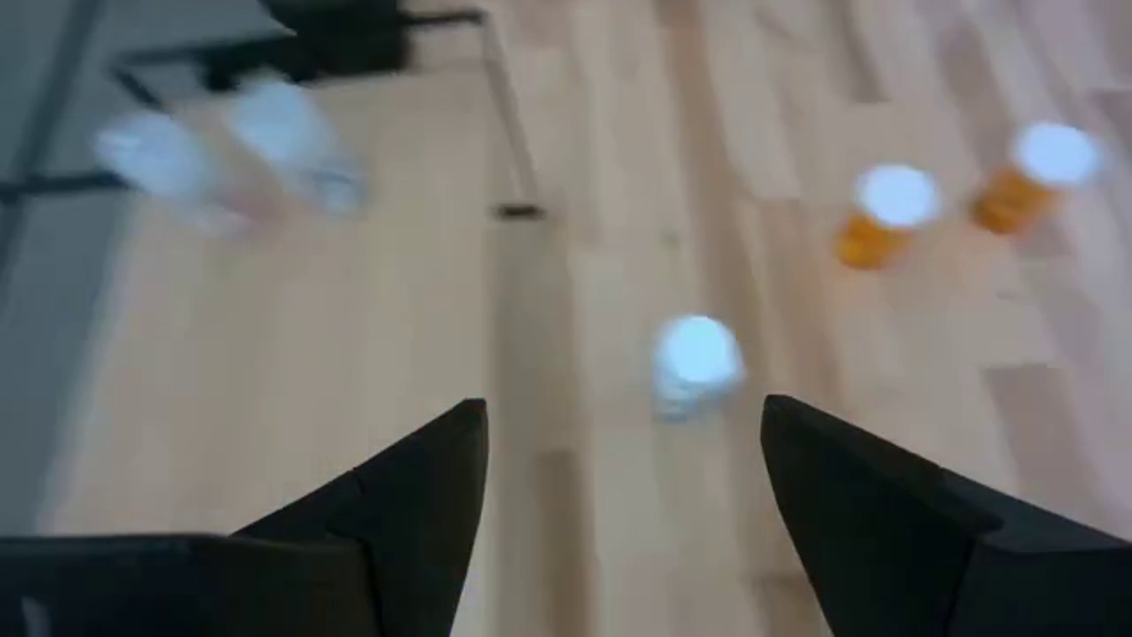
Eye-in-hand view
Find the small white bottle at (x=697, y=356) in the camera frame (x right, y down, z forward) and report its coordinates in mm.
(68, 17, 310)
